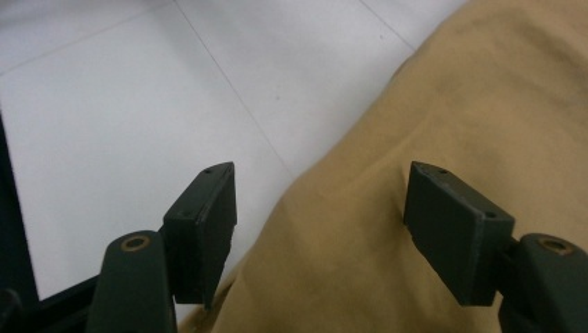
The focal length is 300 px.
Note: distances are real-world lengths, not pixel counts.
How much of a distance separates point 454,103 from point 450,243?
0.271ft

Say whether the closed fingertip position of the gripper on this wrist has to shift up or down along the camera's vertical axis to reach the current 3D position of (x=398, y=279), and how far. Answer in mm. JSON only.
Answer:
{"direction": "down", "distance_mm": 28}

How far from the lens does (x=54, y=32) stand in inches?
7.01

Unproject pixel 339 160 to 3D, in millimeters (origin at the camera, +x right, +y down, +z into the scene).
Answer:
(18, -2, 117)

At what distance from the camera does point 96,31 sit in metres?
0.177

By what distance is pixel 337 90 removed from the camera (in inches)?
6.00

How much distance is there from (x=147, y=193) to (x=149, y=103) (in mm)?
50

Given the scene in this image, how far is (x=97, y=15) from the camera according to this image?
0.182 metres

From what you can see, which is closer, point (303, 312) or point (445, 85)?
point (303, 312)

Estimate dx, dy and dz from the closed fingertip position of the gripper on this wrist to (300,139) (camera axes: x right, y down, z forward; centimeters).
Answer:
(-0.6, -1.9, 3.0)

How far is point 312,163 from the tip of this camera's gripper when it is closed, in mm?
26

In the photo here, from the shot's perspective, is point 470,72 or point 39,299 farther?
point 470,72

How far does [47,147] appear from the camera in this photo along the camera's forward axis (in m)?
0.146

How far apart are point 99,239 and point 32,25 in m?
0.148

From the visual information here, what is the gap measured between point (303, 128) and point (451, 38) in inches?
3.51

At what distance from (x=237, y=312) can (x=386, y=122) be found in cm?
8.9

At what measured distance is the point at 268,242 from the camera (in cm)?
9.8

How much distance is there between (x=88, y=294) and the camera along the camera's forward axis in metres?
0.062

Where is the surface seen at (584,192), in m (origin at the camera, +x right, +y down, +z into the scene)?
(0.120, 0.011, 0.124)

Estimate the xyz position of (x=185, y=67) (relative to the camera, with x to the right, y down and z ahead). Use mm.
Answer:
(-59, -53, 163)

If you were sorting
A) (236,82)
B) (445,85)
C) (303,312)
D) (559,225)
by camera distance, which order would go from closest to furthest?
(303,312), (559,225), (445,85), (236,82)

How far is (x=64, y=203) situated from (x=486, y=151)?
0.181 meters

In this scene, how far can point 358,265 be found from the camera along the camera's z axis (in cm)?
9.3

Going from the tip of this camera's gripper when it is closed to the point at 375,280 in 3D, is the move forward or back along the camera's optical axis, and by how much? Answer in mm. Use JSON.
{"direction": "back", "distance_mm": 21}

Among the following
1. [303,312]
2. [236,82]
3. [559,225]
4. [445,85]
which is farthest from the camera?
[236,82]

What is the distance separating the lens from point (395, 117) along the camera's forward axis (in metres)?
0.126
